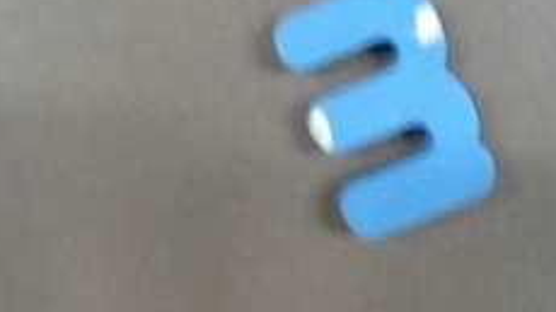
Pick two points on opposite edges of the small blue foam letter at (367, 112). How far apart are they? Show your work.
True size ≈ 2.2 cm
Edge pixels: (312, 134), (454, 78)
Size in the image = √((454 − 312)² + (134 − 78)²) = 153 px
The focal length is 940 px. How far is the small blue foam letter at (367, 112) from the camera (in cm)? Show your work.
Depth = focal length × true size ÷ size in the image = 940 × 2.2 ÷ 153 = 13.5 cm
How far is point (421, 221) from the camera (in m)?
0.149
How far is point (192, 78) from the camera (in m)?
0.148
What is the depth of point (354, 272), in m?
0.151
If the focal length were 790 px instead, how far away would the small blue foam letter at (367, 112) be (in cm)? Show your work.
Depth = focal length × true size ÷ size in the image = 790 × 2.2 ÷ 153 = 11.4 cm
